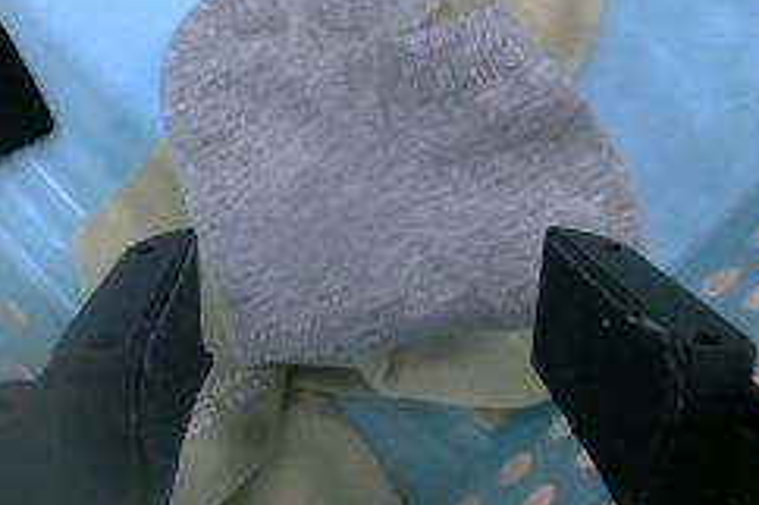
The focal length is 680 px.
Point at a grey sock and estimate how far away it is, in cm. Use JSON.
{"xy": [390, 145], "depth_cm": 13.9}
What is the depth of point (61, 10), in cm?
17.6
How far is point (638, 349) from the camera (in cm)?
7.4
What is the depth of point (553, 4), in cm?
15.6
